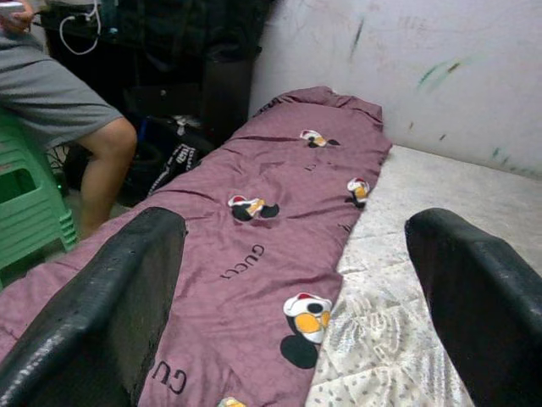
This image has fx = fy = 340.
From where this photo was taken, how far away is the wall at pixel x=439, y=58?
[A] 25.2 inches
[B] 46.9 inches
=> B
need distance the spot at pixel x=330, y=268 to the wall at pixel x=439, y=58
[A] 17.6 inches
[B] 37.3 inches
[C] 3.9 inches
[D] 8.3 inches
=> B
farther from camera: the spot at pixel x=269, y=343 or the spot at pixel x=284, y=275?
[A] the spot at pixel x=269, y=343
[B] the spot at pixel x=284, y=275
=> B
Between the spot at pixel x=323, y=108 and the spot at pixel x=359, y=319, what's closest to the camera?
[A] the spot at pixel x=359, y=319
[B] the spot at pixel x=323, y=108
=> A
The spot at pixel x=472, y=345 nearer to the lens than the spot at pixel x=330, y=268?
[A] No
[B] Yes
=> B
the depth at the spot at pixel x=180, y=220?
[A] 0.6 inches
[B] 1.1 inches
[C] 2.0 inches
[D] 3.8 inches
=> D
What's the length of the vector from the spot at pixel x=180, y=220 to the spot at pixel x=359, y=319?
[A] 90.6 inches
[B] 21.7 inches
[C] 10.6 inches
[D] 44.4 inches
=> B
